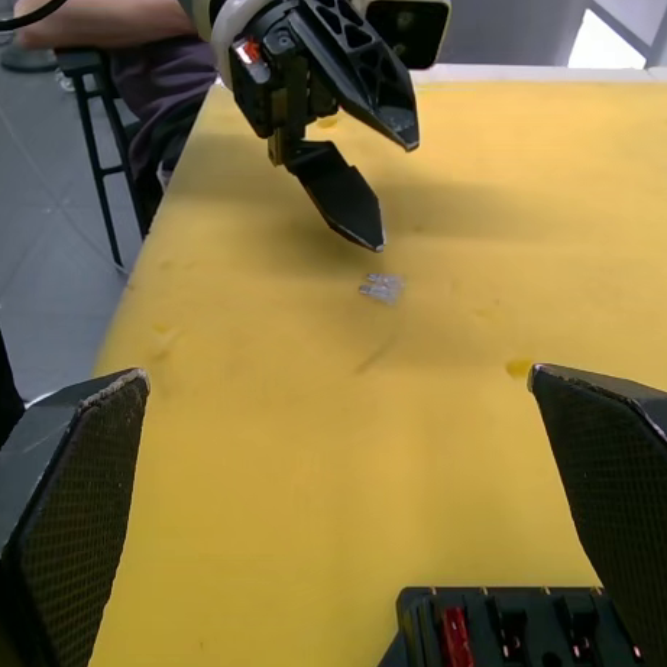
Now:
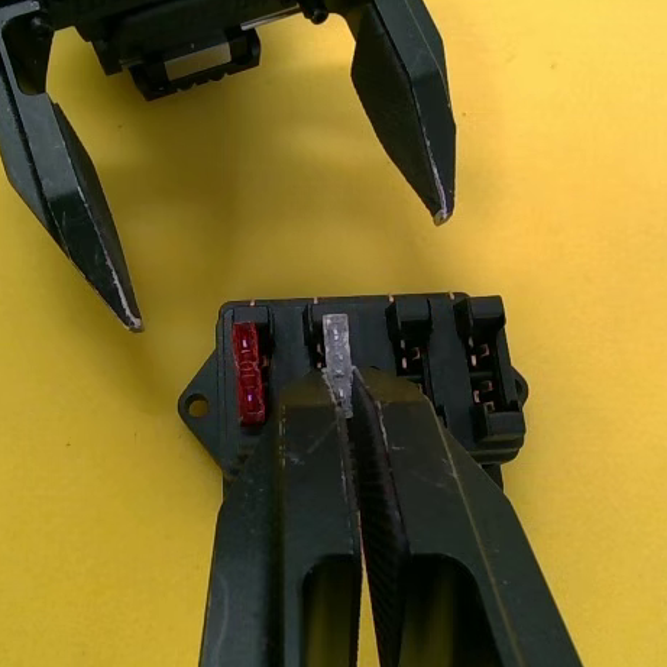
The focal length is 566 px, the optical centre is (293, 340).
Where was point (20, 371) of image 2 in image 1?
[236, 650]
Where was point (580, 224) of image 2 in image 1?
out of view
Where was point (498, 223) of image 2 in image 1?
hidden
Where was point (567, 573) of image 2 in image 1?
out of view
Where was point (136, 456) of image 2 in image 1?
out of view
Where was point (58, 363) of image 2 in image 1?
[267, 644]
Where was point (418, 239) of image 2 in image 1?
[552, 532]
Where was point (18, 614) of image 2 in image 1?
out of view
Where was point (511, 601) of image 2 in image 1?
on the gripper
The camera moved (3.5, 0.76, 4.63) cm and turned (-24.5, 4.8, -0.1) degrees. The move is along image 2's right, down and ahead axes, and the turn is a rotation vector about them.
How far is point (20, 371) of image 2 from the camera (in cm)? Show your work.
Match in image 1: (236, 650)
Lens distortion: small
Corrected for the turn = (236, 650) rotated by (24.5, -4.8, 0.1) degrees = (197, 383)
Disparity in x = 197 - 20 = 177 px
Pixels from centre = 197 - 293 = -96 px
Depth = (focal length * move right - pixels from centre * move ahead) / disparity = (566 * 3.5 - (-96) * 4.63) / 177 = (1981 - (-444.48)) / 177 = 2425.48 / 177 = 13.7 cm
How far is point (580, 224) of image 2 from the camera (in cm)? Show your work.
Match in image 1: out of view, so can't triangulate
Estimated depth ≈ 16.1 cm
